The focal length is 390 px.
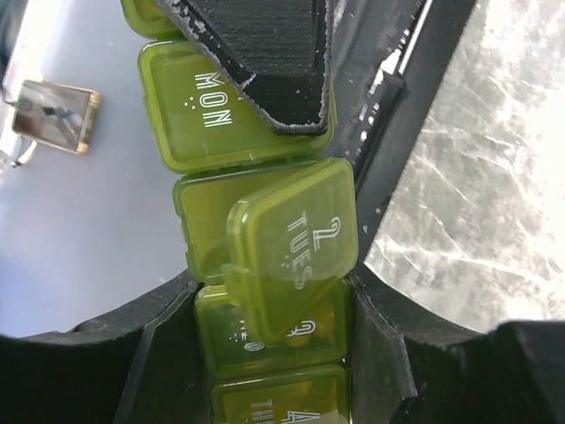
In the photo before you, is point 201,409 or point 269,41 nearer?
point 269,41

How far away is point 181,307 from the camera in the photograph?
0.303 feet

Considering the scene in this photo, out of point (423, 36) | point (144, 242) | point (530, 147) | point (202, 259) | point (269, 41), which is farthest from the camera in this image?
point (144, 242)

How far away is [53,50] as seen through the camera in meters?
0.533

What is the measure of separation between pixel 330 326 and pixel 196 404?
0.139 ft

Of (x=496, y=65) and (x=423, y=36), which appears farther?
(x=423, y=36)

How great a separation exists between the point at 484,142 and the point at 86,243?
42.3cm

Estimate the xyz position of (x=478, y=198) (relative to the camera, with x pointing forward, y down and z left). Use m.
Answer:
(0.262, -0.009, -0.136)

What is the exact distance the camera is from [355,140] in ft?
1.010

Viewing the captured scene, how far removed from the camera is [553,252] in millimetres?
237

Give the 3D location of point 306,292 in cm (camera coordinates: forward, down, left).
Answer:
(9.2, 1.9, -0.6)

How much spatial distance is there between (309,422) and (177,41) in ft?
0.337

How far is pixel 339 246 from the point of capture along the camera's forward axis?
96 millimetres

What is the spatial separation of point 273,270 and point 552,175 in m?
0.239

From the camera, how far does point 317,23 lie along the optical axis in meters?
0.074

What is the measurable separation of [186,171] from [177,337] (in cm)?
3.8

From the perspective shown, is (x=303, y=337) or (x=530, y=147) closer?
(x=303, y=337)

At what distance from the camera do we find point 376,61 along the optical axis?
12.01 inches

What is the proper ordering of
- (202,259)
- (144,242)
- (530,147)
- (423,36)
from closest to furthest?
(202,259) → (530,147) → (423,36) → (144,242)

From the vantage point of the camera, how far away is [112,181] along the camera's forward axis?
17.46 inches

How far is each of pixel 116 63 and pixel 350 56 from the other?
297 millimetres

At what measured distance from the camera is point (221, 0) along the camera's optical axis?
2.80 inches

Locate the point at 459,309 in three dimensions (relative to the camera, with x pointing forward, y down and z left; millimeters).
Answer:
(261, 67, -122)
